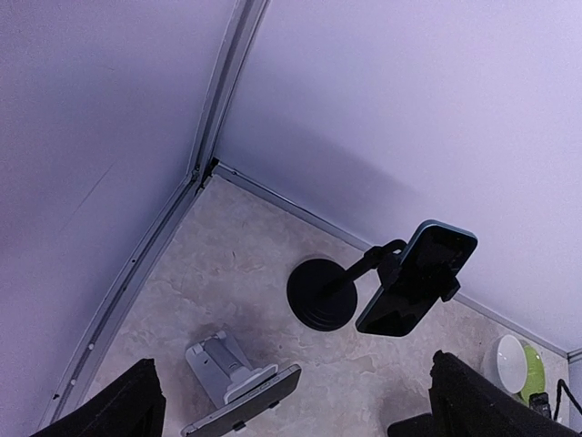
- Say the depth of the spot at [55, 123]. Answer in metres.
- About 0.148 m
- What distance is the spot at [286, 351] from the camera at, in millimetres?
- About 407 mm
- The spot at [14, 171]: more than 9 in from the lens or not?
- No
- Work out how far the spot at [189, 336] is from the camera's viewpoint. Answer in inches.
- About 14.6 in
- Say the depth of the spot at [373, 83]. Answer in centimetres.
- About 36.4 cm
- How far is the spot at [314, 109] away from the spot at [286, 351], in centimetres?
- About 32.8 cm
